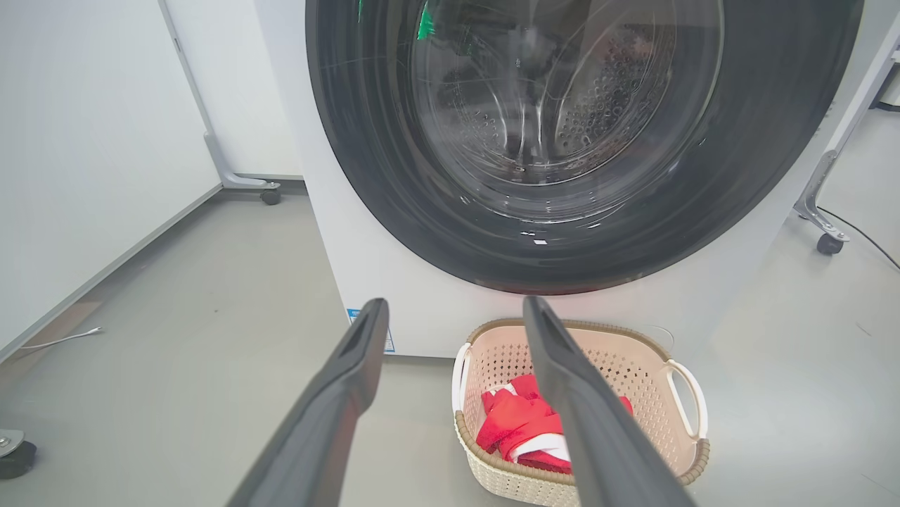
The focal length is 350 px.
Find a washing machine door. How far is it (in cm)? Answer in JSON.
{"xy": [394, 177], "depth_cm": 37.1}
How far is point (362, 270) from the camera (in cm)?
48.0
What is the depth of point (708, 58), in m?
0.299
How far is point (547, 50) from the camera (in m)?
0.335
